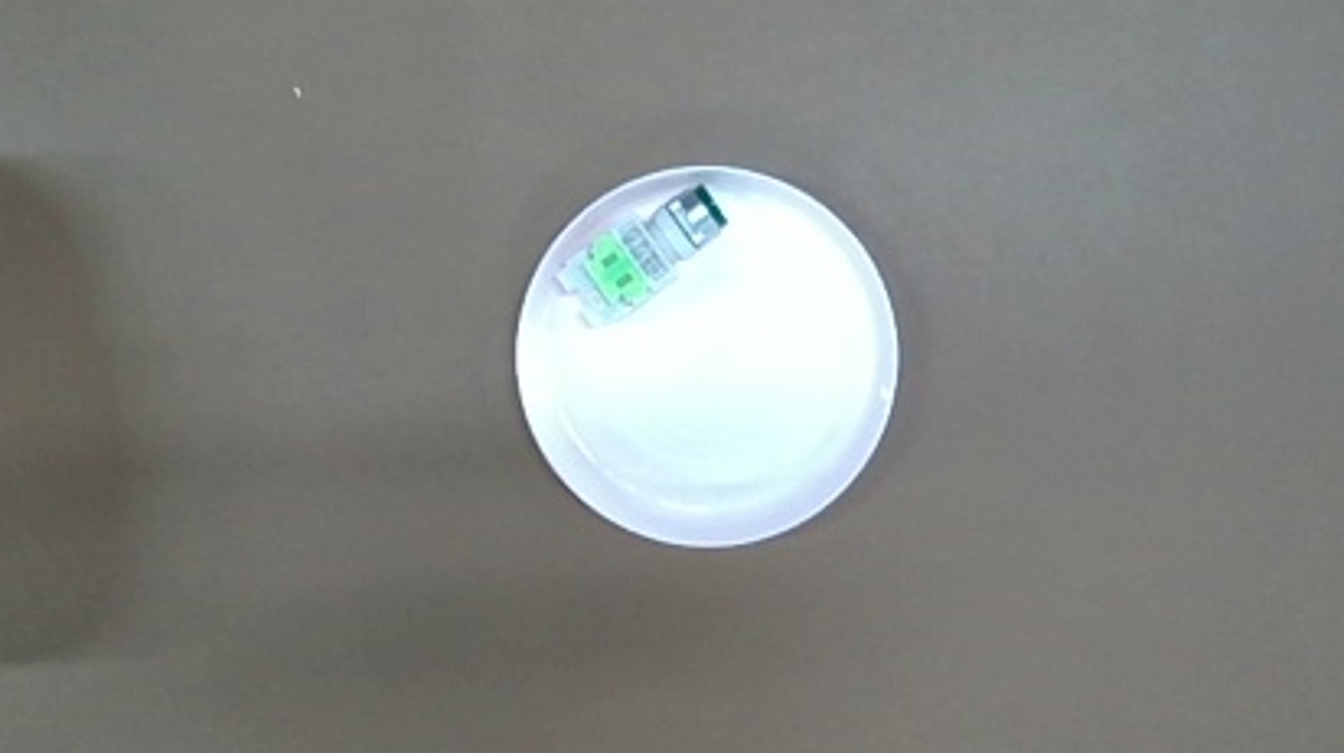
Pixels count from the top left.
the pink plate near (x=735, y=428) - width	19cm
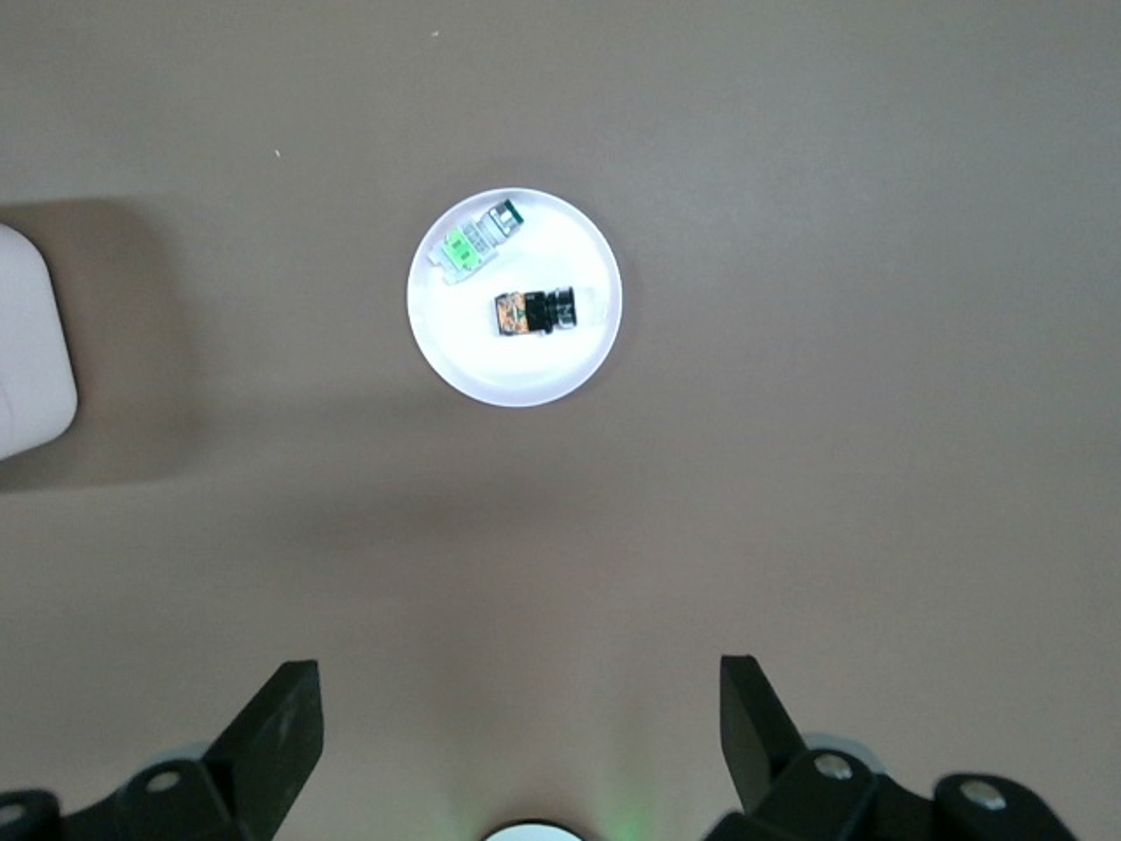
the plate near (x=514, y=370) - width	18cm
